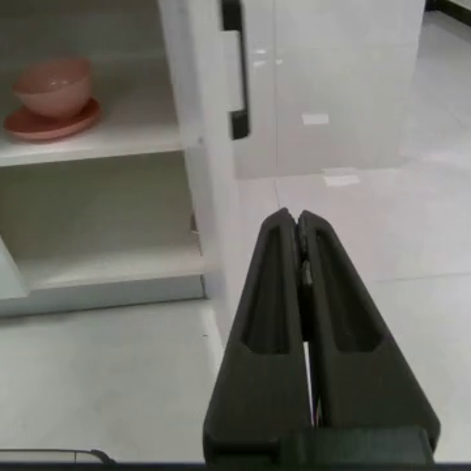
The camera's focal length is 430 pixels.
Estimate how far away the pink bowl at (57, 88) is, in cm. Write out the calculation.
True span ≈ 14.2 cm
Edge pixels: (13, 88), (90, 88)
Apparent span = 90 − 13 = 77 px
Depth = focal length × true span / apparent span = 430 × 14.2 / 77 = 79.3 cm
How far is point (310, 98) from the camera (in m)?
1.303
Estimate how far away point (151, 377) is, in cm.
84.0
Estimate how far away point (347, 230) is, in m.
1.145
